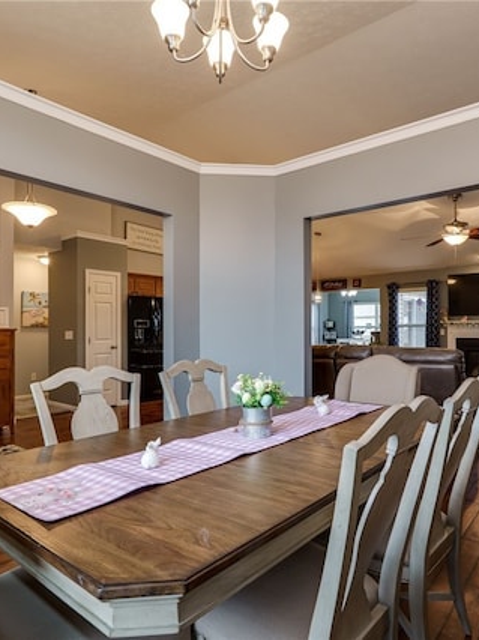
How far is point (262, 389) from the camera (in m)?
1.762
